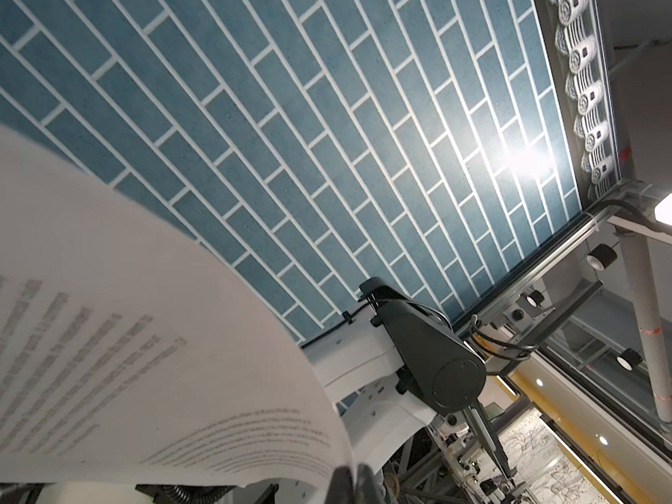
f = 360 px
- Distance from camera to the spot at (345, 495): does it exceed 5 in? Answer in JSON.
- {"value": false}
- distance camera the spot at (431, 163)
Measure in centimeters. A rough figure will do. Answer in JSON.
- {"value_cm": 60}
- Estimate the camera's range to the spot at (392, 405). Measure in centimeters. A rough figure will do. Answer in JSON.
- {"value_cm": 33}
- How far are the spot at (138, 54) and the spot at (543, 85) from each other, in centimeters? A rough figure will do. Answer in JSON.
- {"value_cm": 60}
